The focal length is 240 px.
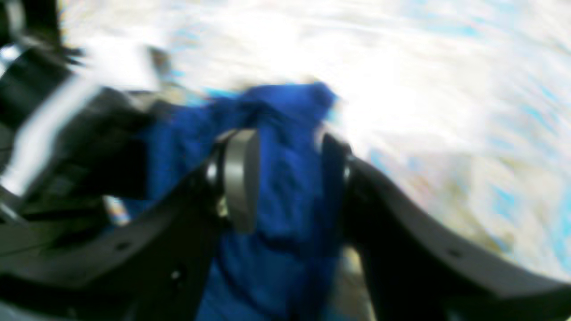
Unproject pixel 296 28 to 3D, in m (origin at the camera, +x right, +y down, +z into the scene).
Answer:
(0.010, -0.133, 0.244)

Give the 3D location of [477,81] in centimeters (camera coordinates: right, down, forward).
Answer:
(15.8, -6.6, 20.1)

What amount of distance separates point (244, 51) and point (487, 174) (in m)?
0.247

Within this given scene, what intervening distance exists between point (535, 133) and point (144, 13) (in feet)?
1.349

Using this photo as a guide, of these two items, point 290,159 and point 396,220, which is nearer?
point 396,220

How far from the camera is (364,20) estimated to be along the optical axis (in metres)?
0.230

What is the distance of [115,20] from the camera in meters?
0.306

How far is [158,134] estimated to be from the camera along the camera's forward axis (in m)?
0.246

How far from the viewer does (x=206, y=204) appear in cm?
8.7

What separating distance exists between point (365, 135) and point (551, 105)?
14.0 centimetres

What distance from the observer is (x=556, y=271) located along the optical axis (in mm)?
175

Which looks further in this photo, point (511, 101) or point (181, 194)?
point (511, 101)

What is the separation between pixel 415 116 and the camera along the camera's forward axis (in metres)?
0.209

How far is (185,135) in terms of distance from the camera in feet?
0.806

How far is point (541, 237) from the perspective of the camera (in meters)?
0.179

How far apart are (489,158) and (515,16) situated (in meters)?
0.122

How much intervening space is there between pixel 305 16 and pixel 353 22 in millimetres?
49

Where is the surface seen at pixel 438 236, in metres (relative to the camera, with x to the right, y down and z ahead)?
(0.038, 0.019, 0.060)

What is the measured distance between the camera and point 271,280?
221 mm

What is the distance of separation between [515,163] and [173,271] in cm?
24.4
